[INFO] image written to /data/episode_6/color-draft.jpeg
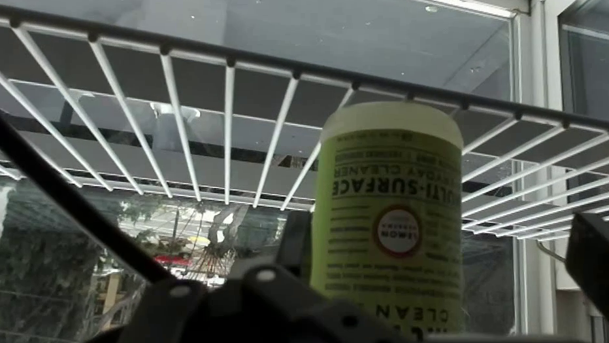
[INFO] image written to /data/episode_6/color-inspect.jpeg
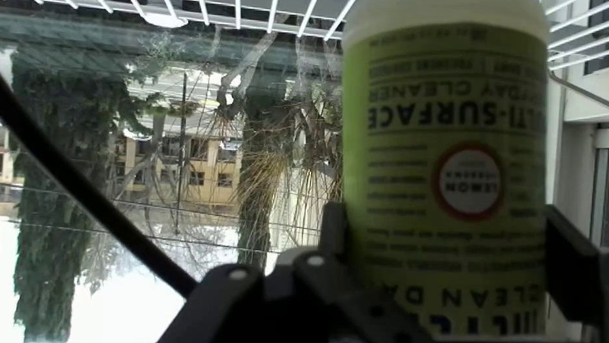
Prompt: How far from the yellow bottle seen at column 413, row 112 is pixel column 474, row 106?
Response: 16 millimetres

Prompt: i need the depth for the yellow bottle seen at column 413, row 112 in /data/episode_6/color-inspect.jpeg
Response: 129 millimetres

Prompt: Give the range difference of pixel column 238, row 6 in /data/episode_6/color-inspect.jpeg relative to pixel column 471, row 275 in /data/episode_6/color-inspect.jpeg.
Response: 230 millimetres

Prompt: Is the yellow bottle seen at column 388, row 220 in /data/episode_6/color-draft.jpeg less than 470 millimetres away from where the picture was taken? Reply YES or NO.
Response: YES

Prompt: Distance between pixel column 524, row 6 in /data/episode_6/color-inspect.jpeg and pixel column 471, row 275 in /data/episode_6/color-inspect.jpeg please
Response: 76 millimetres

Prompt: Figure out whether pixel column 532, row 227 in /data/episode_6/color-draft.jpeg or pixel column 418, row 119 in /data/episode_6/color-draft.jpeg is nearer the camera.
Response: pixel column 418, row 119 in /data/episode_6/color-draft.jpeg

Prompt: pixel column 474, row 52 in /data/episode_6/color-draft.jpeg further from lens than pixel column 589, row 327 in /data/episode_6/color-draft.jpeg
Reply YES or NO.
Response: YES

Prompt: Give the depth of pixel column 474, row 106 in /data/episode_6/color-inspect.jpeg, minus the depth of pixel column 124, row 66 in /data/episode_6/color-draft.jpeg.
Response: -84 millimetres

